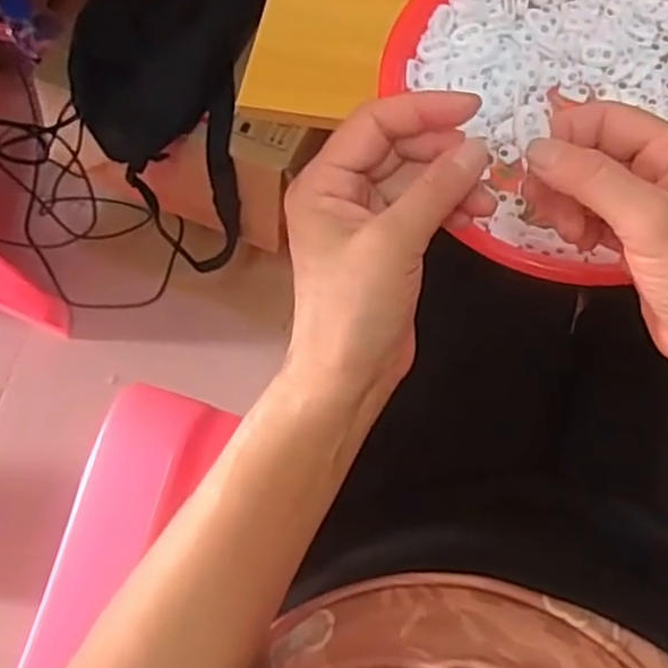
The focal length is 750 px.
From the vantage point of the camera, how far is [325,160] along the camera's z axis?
11.98 inches

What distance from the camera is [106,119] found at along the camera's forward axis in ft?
2.542

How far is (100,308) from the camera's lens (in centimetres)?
97.5

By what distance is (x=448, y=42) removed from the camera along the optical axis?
1.449 feet

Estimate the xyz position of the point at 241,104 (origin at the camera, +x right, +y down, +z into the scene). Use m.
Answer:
(-0.056, -0.152, 0.487)

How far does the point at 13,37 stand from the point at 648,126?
0.807 metres

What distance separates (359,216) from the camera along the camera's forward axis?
29.5 cm

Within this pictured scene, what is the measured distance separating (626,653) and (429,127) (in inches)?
10.22

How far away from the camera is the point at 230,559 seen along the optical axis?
33.3 centimetres

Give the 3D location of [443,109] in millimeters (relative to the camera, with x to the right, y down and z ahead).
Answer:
(47, -93, 296)

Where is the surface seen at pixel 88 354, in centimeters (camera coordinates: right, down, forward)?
(-29.3, 1.9, 97.7)

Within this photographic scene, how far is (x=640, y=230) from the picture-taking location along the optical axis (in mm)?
267

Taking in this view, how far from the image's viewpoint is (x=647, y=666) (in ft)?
1.142

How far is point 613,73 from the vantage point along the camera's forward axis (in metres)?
0.433
